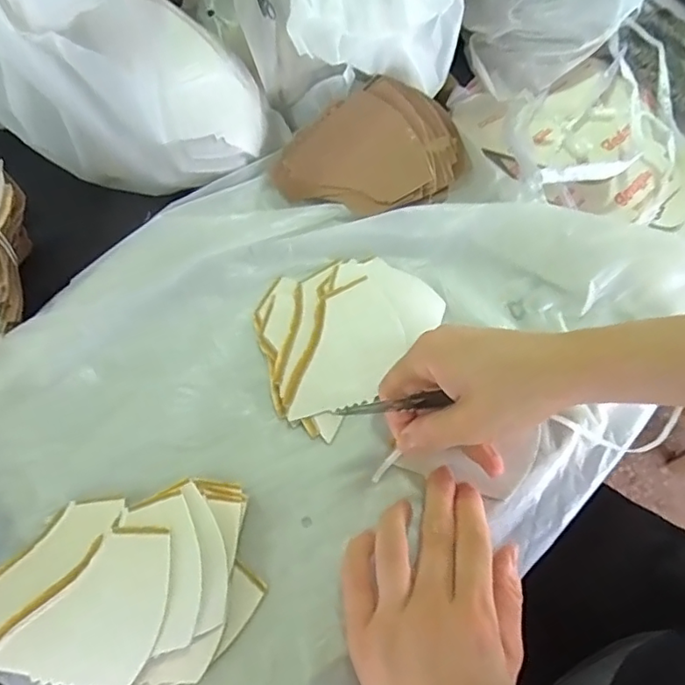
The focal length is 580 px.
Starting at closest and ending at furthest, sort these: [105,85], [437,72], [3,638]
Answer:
[3,638] < [105,85] < [437,72]

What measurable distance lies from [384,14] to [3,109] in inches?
10.48

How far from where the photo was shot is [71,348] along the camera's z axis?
37.8cm

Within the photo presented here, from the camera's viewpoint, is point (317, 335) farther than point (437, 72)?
No

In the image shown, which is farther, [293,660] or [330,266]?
[330,266]

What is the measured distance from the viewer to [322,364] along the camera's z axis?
1.196 feet

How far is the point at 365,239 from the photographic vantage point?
40.2cm

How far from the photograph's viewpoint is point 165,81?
37.7cm

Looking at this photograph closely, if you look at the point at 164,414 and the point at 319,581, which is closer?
the point at 319,581

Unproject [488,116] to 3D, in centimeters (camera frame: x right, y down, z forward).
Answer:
(11.6, -18.0, 45.9)

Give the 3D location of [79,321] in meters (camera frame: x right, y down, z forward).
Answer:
(-0.175, -0.014, 0.383)

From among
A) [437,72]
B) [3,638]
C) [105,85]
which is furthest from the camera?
[437,72]

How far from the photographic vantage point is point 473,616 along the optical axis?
0.277 meters

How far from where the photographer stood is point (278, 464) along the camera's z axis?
345mm

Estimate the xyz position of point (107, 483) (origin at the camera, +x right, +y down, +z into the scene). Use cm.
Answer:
(-14.0, 8.4, 34.3)

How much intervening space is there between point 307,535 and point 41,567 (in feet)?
0.478

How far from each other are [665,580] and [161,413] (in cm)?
39.6

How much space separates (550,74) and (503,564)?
14.52 inches

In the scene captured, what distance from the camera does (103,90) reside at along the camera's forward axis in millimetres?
361

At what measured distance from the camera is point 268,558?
32.3 centimetres

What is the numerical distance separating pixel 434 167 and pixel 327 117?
0.277ft

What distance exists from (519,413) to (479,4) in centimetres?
34.4

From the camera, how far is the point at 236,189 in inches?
16.64
